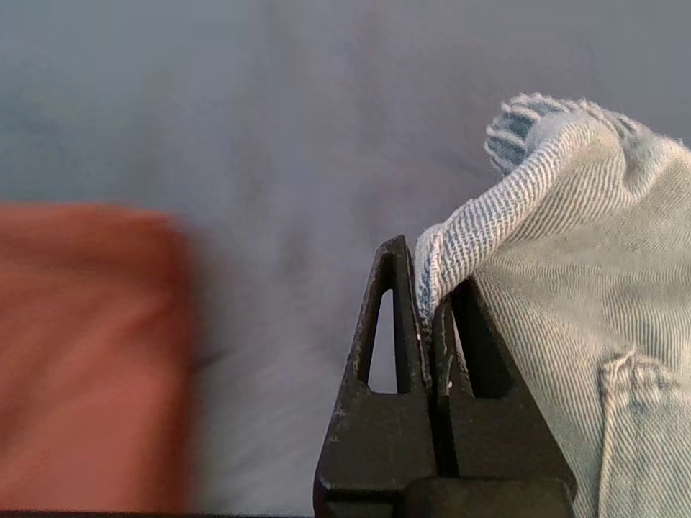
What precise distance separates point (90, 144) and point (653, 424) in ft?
1.088

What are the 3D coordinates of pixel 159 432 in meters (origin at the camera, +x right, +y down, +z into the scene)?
(-0.081, 0.077, 0.208)

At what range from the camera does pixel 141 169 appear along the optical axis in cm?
27.8

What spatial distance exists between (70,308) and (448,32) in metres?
0.276

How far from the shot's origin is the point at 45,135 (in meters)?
0.281

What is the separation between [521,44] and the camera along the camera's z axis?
30.3 cm

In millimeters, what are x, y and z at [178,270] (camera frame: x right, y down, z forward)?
(-86, 6, 246)

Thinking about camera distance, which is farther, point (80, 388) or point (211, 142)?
point (211, 142)

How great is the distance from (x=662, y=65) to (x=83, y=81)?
37.5 centimetres

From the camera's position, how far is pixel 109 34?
302 millimetres

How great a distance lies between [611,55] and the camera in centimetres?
29.9

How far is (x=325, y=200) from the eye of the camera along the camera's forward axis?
0.911 ft

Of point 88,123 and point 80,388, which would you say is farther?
point 88,123

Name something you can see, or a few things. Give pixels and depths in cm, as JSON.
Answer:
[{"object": "jeans", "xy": [630, 252], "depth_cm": 19.3}]

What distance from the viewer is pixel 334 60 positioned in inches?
11.83

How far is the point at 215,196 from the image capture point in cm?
27.6

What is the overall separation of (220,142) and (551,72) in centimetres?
21.9
